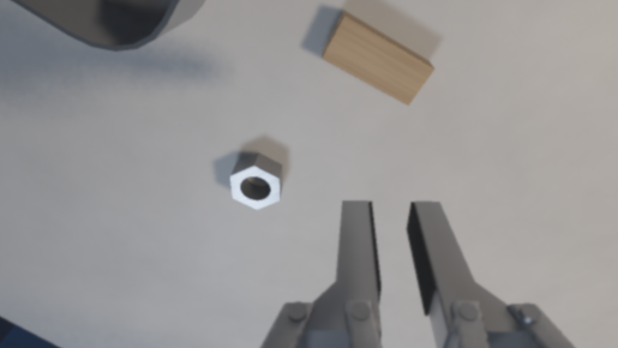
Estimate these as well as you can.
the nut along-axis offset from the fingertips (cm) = 10
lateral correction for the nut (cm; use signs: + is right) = -8
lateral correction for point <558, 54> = right
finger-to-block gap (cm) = 10
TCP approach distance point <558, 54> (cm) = 11
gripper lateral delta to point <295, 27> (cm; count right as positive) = -4
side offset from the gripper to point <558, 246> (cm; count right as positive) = 17
